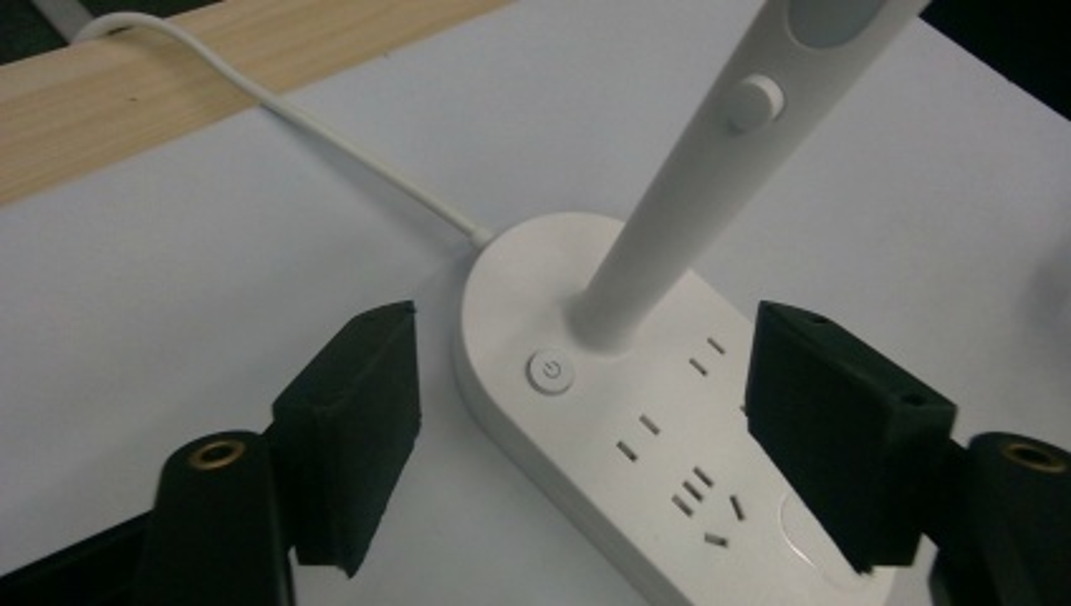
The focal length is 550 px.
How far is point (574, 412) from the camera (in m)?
0.183
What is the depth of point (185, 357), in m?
0.193
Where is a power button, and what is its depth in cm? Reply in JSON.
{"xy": [551, 372], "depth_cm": 18.5}
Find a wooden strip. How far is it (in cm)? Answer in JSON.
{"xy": [102, 97], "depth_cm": 25.9}
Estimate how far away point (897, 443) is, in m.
0.069
